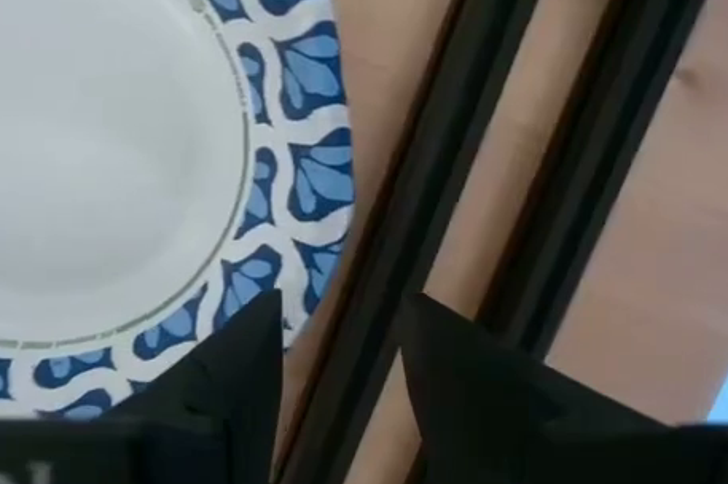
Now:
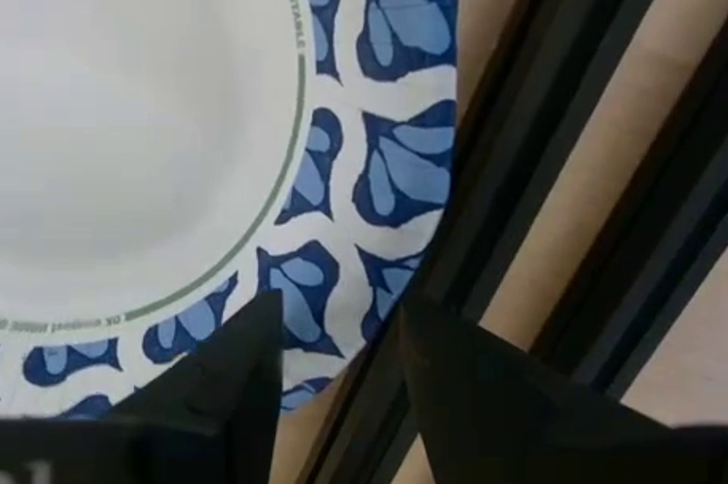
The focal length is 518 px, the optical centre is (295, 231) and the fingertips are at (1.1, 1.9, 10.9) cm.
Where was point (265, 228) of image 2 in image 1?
[227, 244]
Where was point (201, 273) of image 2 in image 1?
[179, 287]
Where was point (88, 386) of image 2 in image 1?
[89, 384]
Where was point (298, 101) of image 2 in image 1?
[245, 146]
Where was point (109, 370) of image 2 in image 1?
[105, 370]
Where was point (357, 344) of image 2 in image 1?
[301, 317]
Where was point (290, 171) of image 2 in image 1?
[243, 199]
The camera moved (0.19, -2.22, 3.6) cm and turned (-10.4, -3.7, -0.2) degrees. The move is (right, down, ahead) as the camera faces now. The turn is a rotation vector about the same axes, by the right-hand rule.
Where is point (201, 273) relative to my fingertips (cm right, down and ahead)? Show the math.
Match in image 1: (179, 287)
Lens distortion: small
Corrected for the turn = (179, 287) rotated by (10.4, 3.7, 0.2) degrees = (214, 192)
Shift in y = 192 - 273 = -81 px
Pixels from centre = 192 - 231 = -39 px
Depth = (focal length × move down - pixels from centre × move ahead) / shift = (518 × (-2.22) - (-39) × 3.6) / (-81) = (-1149.96 - (-140.4)) / (-81) = -1009.56 / (-81) = 12.5 cm
Right of the camera = (x - centre x) × depth / focal length = (201 - 295) × 12.5 / 518 = -2.3 cm
Down from the camera = (y - centre y) × depth / focal length = (273 - 231) × 12.5 / 518 = 1.0 cm
Offset = (right, down, depth) - fingertips = (-2.3, 1.0, 12.5) - (1.1, 1.9, 10.9) = (-3.4, -0.9, 1.6) cm
Between the fingers? no
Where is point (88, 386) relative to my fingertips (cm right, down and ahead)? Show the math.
Match in image 1: (89, 384)
Lens distortion: small
Corrected for the turn = (89, 384) rotated by (10.4, 3.7, 0.2) degrees = (133, 283)
Shift in y = 283 - 386 = -103 px
Pixels from centre = 283 - 231 = 52 px
Depth = (focal length × move down - pixels from centre × move ahead) / shift = (518 × (-2.22) - 52 × 3.6) / (-103) = (-1149.96 - 187.2) / (-103) = -1337.16 / (-103) = 13.0 cm
Right of the camera = (x - centre x) × depth / focal length = (88 - 295) × 13.0 / 518 = -5.2 cm
Down from the camera = (y - centre y) × depth / focal length = (386 - 231) × 13.0 / 518 = 3.9 cm
Offset = (right, down, depth) - fingertips = (-5.2, 3.9, 13.0) - (1.1, 1.9, 10.9) = (-6.3, 2.0, 2.1) cm
Between the fingers? no
